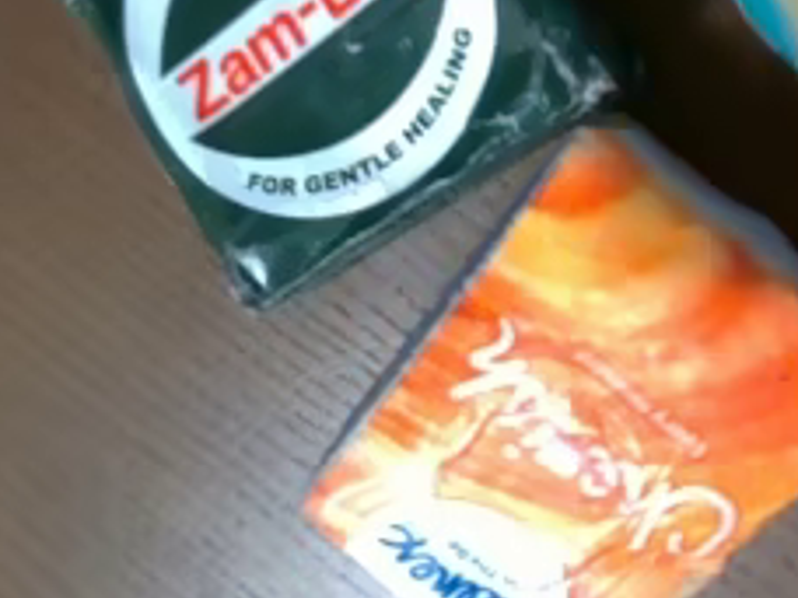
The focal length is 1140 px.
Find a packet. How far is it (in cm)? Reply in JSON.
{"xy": [645, 382], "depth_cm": 14.5}
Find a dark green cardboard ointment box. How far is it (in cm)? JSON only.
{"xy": [327, 8], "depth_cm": 15.1}
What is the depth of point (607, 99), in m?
0.145
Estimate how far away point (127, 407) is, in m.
0.219
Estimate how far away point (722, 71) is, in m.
0.158
